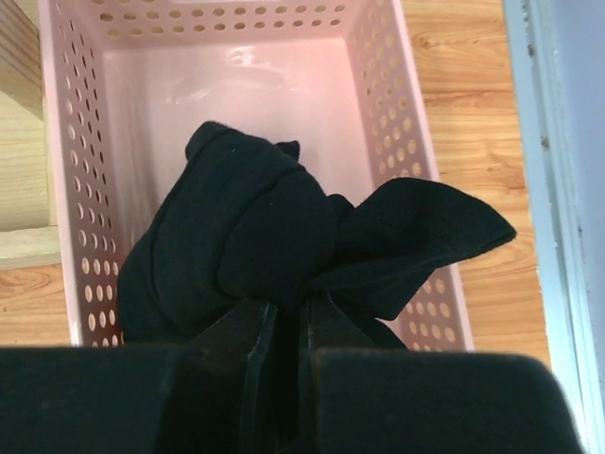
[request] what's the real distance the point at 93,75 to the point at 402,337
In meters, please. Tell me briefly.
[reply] The 3D distance between the point at 93,75 and the point at 402,337 comes to 0.289 metres.
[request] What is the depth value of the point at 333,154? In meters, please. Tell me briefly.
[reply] Looking through the camera, the point at 333,154 is about 0.320 metres away.
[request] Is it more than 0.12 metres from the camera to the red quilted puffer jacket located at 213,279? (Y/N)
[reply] I don't see the red quilted puffer jacket anywhere in the frame.
